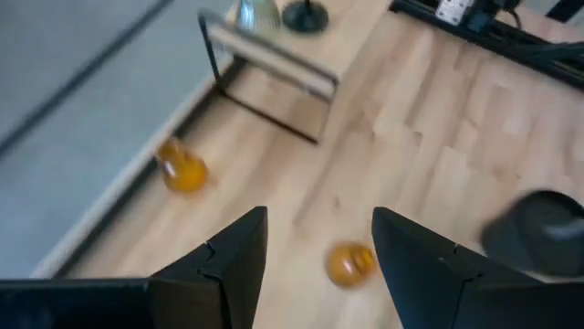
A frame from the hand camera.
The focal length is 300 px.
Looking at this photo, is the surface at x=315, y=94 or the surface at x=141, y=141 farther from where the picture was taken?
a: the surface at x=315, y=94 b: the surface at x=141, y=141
b
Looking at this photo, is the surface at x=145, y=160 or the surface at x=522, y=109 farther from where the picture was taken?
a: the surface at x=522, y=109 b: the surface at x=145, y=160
a
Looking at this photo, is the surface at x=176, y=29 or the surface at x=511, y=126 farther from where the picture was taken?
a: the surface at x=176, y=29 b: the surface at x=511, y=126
a
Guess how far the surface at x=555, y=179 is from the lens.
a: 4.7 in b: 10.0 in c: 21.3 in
c
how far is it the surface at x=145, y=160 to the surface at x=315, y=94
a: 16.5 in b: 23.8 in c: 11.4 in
c
